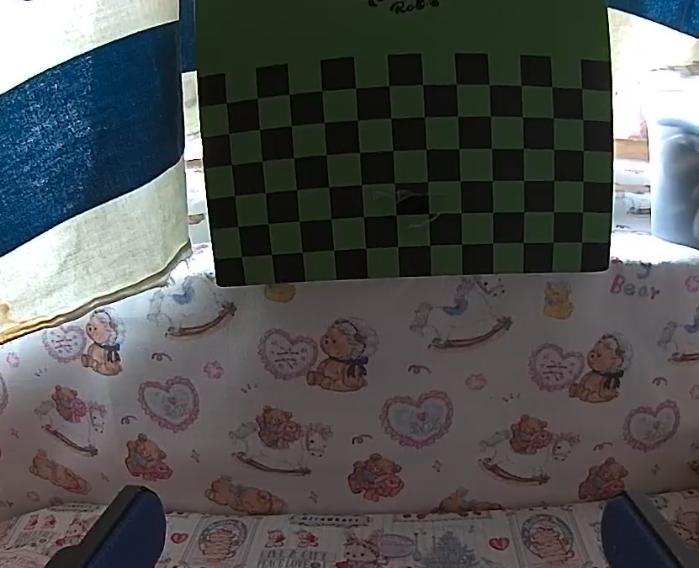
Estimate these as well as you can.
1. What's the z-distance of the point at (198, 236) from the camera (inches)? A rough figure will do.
It's about 13 in away.
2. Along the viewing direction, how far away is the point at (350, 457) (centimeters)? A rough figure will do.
Maybe 26 cm.
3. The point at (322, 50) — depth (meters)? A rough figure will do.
The camera is 0.19 m from the point at (322, 50).
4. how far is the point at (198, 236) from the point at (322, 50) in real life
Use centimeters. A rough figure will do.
Looks like 18 cm.
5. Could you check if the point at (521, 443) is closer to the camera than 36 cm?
yes
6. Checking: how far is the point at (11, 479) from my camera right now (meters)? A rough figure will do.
The depth is 0.28 m.
